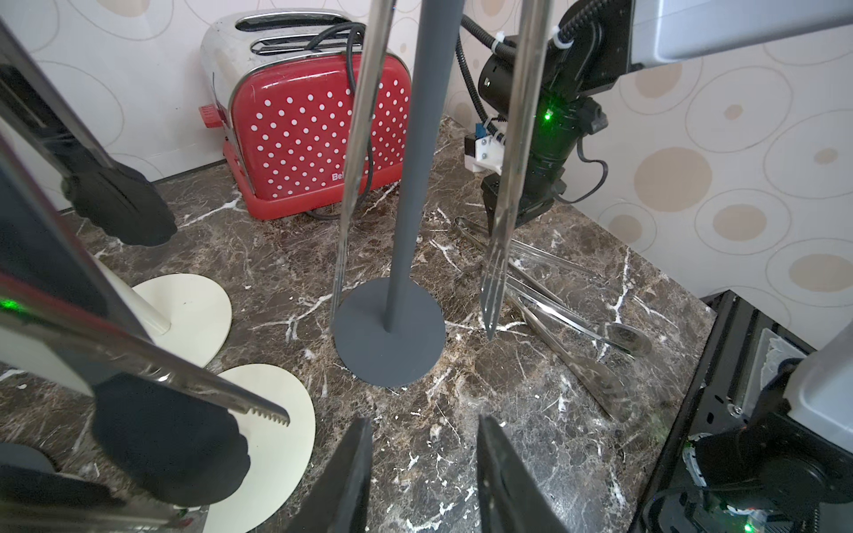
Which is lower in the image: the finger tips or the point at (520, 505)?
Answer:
The point at (520, 505) is lower in the image.
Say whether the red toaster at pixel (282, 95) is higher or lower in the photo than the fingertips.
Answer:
The red toaster at pixel (282, 95) is higher in the photo.
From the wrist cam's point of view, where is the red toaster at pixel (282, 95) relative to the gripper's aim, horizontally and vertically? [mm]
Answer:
The end effector points straight at the red toaster at pixel (282, 95) after shifting 157 mm to the left and 97 mm up.
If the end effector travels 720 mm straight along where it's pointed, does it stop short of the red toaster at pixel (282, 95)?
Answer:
No.
